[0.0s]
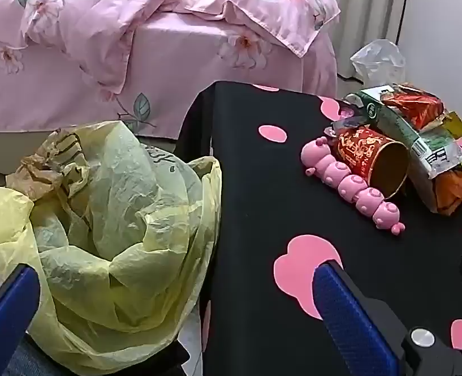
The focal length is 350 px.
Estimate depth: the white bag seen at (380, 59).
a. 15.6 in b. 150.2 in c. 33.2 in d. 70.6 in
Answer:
d. 70.6 in
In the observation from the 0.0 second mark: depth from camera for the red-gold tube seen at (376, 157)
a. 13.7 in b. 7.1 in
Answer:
a. 13.7 in
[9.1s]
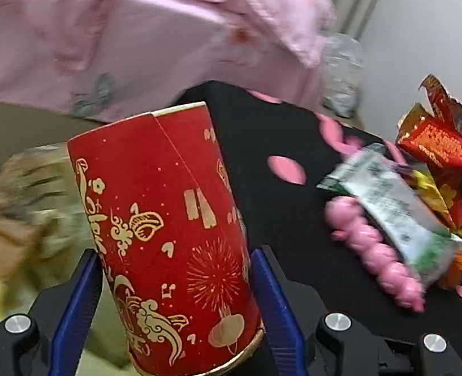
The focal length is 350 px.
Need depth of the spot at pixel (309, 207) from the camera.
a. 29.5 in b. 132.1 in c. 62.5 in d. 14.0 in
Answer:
d. 14.0 in
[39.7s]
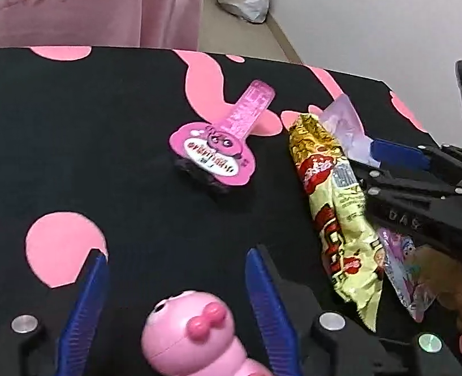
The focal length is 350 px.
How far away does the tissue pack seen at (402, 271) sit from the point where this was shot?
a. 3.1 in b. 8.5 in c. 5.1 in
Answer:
b. 8.5 in
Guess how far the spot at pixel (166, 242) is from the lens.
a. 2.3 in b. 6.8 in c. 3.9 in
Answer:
b. 6.8 in
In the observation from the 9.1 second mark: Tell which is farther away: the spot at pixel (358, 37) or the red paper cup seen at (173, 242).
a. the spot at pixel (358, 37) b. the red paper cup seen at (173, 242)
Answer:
a. the spot at pixel (358, 37)
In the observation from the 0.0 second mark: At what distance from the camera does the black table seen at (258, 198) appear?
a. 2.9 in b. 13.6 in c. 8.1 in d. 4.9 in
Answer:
b. 13.6 in
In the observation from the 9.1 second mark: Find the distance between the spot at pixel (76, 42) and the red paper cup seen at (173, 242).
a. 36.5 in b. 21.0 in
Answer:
b. 21.0 in
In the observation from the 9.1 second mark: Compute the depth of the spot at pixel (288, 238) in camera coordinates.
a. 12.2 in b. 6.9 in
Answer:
a. 12.2 in
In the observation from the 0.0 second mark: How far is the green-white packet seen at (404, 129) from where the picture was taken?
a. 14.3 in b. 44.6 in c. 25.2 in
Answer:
a. 14.3 in
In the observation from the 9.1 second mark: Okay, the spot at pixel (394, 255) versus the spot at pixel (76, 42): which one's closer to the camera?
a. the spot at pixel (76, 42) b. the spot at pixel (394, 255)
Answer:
b. the spot at pixel (394, 255)
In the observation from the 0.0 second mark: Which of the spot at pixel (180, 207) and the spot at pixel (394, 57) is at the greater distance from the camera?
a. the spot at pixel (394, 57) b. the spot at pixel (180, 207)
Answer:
a. the spot at pixel (394, 57)
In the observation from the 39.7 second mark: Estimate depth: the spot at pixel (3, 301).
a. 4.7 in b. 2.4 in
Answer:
a. 4.7 in
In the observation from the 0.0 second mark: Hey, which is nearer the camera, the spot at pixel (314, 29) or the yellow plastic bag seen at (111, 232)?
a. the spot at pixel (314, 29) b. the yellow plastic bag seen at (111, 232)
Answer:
b. the yellow plastic bag seen at (111, 232)
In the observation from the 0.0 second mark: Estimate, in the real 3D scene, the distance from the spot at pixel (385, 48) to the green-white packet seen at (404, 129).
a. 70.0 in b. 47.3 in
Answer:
a. 70.0 in
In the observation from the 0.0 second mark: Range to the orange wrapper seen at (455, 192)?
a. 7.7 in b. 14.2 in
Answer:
b. 14.2 in
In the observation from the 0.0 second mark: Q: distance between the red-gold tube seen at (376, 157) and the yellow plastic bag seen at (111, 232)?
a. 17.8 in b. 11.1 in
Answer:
b. 11.1 in
